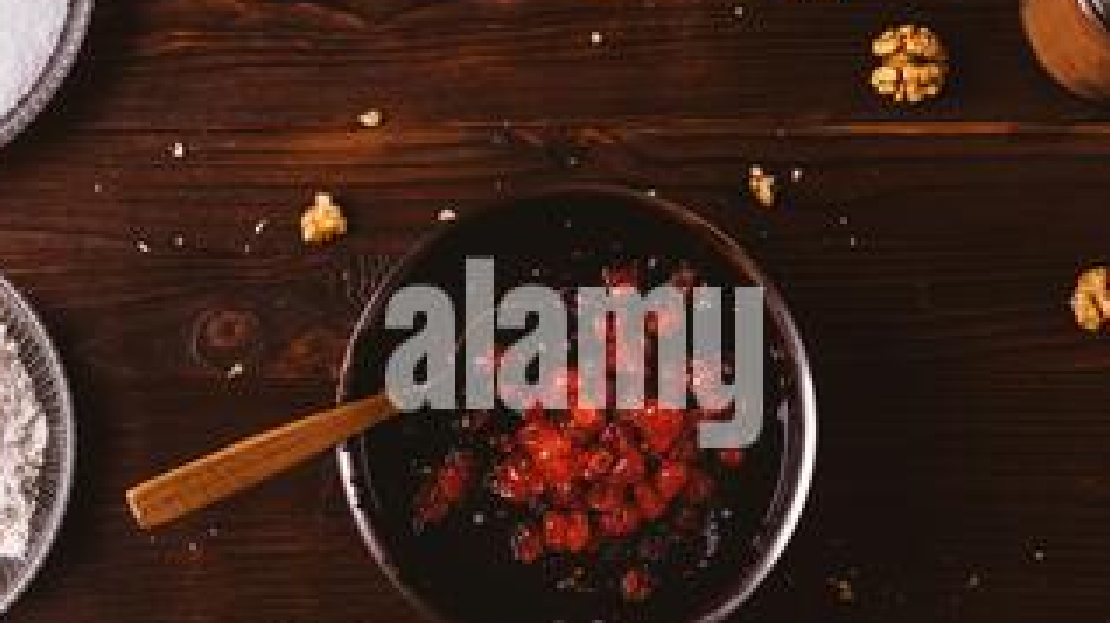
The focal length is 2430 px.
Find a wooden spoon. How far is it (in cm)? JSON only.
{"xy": [253, 460], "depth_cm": 79.9}
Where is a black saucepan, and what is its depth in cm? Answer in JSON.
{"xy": [488, 579], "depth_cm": 83.6}
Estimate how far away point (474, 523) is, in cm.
83.7
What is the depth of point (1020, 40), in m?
0.867
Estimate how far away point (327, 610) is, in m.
0.864
